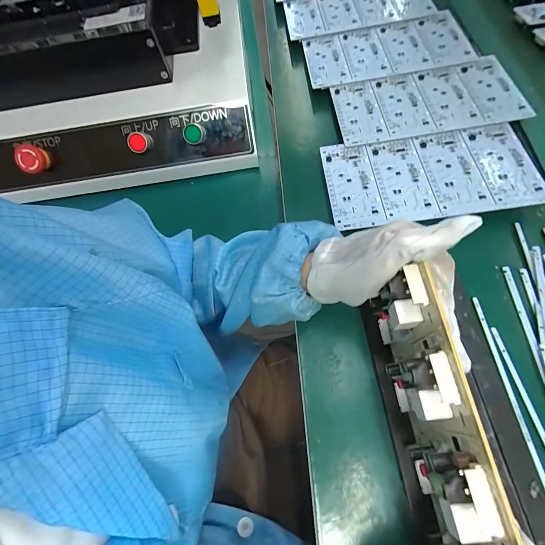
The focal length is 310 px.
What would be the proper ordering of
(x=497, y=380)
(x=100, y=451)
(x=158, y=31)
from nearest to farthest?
1. (x=100, y=451)
2. (x=497, y=380)
3. (x=158, y=31)

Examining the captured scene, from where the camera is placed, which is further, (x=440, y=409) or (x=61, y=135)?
(x=61, y=135)

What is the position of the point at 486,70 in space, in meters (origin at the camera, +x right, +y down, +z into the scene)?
(0.282, -0.267, 0.400)

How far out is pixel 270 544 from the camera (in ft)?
1.228

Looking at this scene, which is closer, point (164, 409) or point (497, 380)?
point (164, 409)

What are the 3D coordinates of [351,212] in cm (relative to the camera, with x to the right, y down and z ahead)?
(8.8, -6.7, 34.2)

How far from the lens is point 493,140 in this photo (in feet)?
1.168

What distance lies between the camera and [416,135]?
0.373 meters

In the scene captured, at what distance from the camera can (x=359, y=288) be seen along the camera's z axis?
0.232 meters

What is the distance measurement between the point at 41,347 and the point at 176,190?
37.3 centimetres

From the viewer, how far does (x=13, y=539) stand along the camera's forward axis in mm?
155

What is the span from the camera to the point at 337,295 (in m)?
0.253

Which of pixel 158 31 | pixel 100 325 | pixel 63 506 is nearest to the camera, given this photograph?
pixel 63 506

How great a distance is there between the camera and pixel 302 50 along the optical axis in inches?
19.54

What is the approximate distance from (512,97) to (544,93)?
0.069 meters

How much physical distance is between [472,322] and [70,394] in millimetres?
323

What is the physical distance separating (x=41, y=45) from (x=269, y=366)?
20.67 inches

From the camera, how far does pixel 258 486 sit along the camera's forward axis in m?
0.395

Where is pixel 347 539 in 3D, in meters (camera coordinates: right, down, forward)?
(0.060, 0.211, 0.250)

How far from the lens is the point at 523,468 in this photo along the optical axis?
0.242 meters

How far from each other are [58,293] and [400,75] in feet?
1.557

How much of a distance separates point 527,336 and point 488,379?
2.36 inches

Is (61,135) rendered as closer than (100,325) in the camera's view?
No
